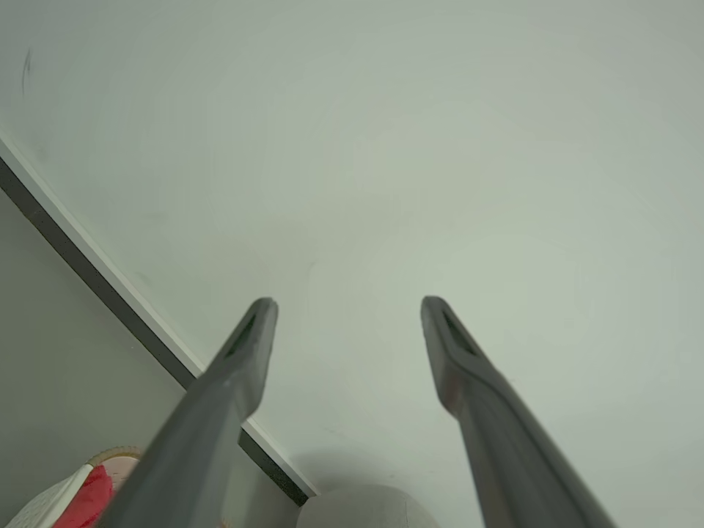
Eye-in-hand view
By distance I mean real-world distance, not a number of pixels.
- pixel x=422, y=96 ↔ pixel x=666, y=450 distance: 37.9 inches
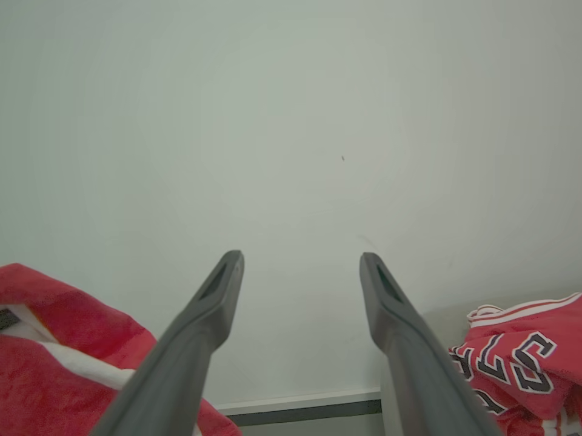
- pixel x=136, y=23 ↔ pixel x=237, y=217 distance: 14.7 inches
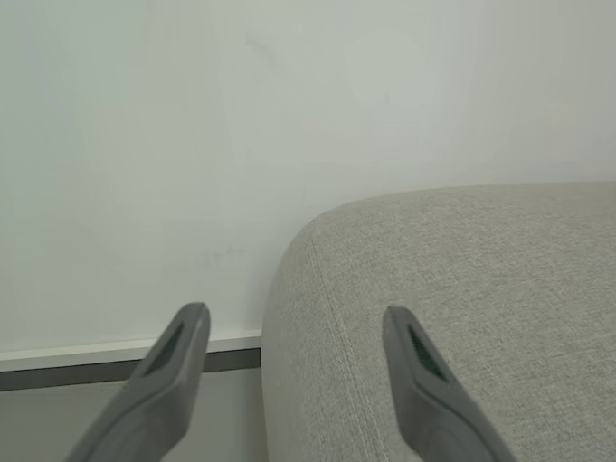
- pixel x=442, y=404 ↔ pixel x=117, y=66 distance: 17.6 inches
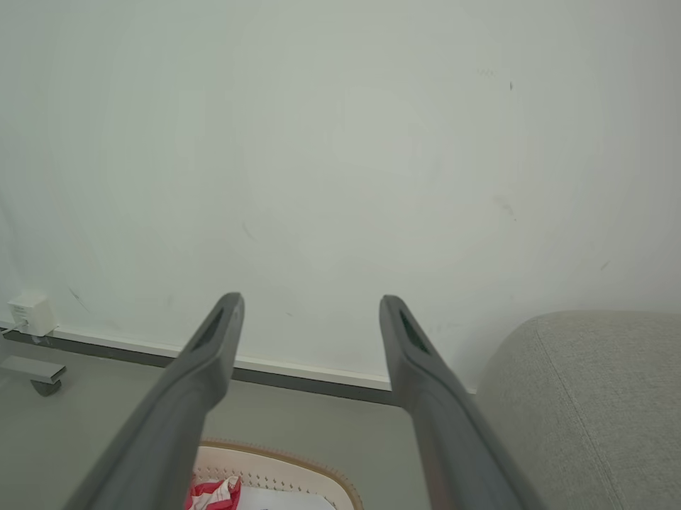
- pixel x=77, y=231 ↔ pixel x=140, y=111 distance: 12.6 inches
